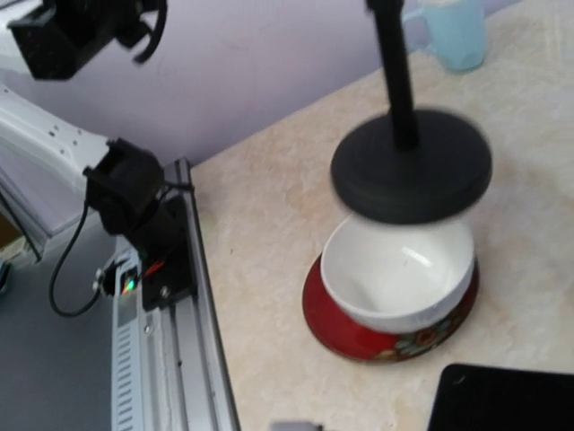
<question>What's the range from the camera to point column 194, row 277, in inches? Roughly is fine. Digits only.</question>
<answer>20</answer>
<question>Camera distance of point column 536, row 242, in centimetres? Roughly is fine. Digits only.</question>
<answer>37</answer>
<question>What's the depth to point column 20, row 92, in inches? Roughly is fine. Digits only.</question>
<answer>25</answer>
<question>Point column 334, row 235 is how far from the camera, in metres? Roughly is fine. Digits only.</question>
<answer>0.38</answer>
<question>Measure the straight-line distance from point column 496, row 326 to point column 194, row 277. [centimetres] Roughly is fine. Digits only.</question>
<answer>32</answer>
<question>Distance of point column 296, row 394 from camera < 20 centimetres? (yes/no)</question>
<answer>No</answer>
